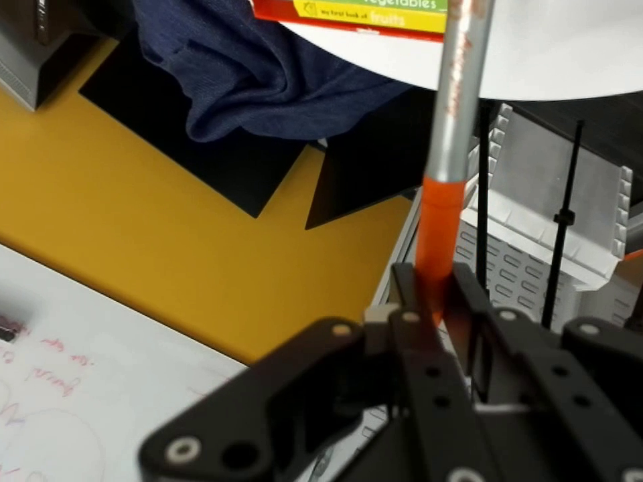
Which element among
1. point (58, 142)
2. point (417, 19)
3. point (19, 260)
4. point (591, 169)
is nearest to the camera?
point (417, 19)

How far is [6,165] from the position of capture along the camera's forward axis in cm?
137.7

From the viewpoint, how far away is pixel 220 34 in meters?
0.561

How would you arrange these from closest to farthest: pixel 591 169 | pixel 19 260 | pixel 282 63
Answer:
pixel 282 63 → pixel 591 169 → pixel 19 260

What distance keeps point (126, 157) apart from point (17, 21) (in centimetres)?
42.5

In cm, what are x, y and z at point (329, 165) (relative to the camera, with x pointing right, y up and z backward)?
(2.2, 21.4, -138.2)

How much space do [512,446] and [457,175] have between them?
78 millimetres

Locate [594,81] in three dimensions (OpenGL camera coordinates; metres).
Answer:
(0.208, 0.122, -0.368)

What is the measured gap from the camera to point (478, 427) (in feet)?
0.261

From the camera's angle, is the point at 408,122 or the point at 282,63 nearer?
the point at 282,63

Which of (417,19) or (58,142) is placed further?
(58,142)

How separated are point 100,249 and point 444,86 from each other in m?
1.373

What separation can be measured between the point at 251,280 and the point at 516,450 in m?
1.336

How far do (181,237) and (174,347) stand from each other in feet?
1.004

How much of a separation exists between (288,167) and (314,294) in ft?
1.211

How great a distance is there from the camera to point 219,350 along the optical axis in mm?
1341

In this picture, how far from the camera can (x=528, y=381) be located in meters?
0.097

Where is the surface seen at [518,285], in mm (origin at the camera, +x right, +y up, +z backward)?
(552, -125, -1355)

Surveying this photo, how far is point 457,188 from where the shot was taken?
143 mm

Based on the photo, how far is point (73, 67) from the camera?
1.498 m

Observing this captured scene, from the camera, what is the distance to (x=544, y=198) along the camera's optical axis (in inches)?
45.15

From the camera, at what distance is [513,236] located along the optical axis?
1.183 meters
